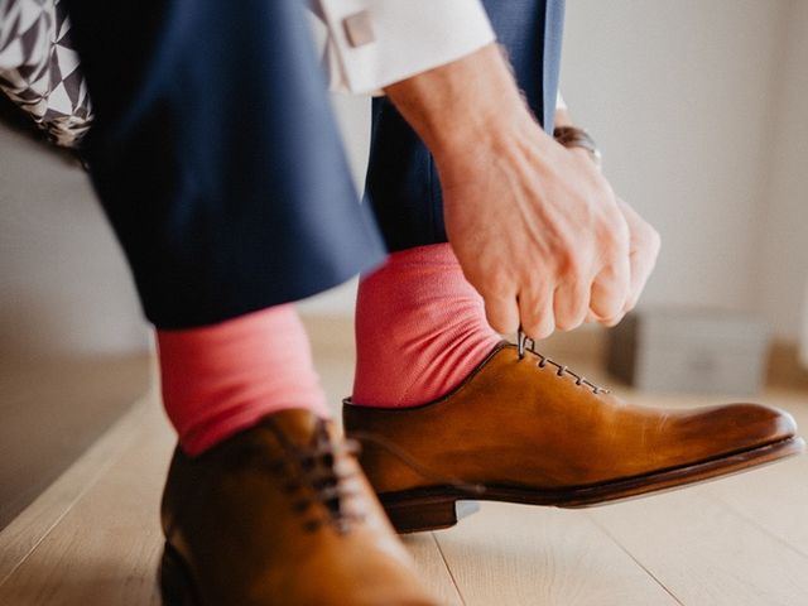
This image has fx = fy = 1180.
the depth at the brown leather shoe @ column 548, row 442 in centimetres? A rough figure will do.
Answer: About 79 centimeters.
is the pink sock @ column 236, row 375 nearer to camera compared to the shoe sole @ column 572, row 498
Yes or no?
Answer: yes
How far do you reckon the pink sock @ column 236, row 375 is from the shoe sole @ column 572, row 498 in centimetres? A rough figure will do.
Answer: Around 29 centimeters.
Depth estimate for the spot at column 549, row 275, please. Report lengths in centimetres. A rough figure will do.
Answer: Somewhere near 69 centimeters.
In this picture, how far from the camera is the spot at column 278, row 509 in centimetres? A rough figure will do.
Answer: I'd say 58 centimeters.
